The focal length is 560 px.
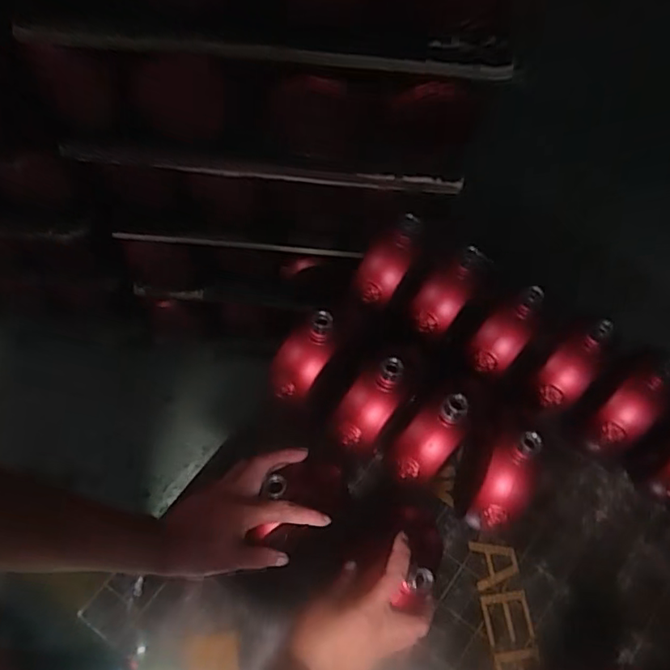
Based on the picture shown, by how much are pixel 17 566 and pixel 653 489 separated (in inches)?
25.56

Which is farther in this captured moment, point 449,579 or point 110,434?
point 110,434

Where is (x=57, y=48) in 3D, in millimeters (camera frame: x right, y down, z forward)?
(-334, -328, 748)

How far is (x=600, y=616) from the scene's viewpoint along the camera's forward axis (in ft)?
1.963

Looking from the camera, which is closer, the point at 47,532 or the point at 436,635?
the point at 47,532

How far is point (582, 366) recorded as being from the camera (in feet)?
2.035

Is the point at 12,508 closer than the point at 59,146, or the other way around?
the point at 12,508

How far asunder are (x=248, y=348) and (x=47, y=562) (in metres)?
0.920

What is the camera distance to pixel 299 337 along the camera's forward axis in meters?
0.595

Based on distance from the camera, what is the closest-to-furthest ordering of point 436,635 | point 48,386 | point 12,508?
point 12,508, point 436,635, point 48,386

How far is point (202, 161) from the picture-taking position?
863 millimetres

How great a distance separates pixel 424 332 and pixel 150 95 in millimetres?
469

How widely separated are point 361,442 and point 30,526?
323 millimetres

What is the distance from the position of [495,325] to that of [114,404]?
105.1 centimetres

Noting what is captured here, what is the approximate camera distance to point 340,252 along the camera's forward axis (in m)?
1.040

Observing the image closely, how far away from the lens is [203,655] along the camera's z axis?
0.546 m

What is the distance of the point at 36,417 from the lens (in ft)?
4.489

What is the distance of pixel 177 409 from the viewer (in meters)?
1.373

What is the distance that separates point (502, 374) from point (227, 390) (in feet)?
2.720

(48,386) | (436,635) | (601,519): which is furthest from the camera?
(48,386)

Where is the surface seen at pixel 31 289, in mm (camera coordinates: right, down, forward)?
(-630, -83, 1194)

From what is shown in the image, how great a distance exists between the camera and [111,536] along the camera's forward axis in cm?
43.6

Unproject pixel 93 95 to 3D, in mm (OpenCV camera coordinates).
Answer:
(-311, -293, 792)
